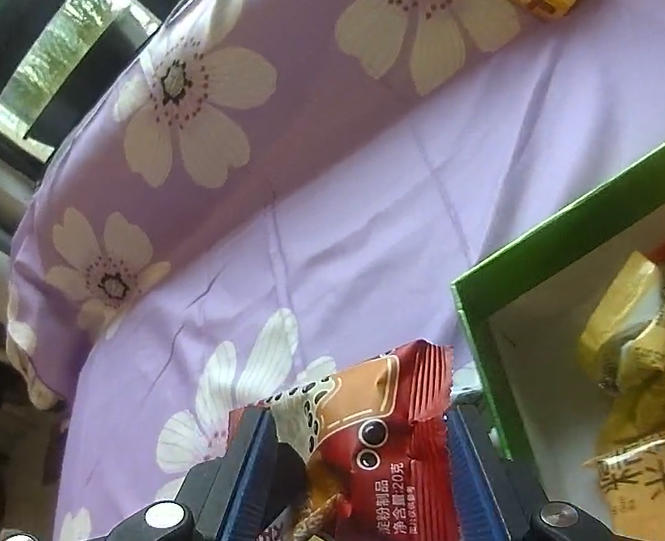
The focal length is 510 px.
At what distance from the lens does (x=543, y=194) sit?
30.1 centimetres

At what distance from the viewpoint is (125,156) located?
589 mm

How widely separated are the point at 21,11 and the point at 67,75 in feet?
0.792

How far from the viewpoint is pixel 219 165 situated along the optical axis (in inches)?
22.65

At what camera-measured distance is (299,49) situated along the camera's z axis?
1.612ft

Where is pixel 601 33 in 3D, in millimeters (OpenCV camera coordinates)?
(212, -192, 333)

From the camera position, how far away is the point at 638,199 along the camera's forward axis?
0.203 meters

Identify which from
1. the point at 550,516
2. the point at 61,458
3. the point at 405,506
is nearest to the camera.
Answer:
the point at 550,516

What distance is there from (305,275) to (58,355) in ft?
1.638

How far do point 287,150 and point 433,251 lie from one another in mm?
256

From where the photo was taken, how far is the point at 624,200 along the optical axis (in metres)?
0.203

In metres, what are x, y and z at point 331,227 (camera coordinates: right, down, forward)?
(-0.001, -0.038, 0.442)

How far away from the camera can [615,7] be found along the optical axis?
33.3cm

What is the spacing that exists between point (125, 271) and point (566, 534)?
0.713m

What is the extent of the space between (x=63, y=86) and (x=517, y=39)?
4.050ft

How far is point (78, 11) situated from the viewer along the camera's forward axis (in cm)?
106.3

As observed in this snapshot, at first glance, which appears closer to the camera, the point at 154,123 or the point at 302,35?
the point at 302,35

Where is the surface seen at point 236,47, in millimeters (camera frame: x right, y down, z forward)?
(-104, -237, 500)

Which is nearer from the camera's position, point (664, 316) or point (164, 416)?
point (664, 316)

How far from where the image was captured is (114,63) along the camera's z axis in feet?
3.852

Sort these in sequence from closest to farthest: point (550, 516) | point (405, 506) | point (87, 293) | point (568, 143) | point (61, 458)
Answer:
point (550, 516), point (405, 506), point (568, 143), point (87, 293), point (61, 458)

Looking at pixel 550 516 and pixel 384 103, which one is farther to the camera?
pixel 384 103

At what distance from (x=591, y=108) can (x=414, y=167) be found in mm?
152
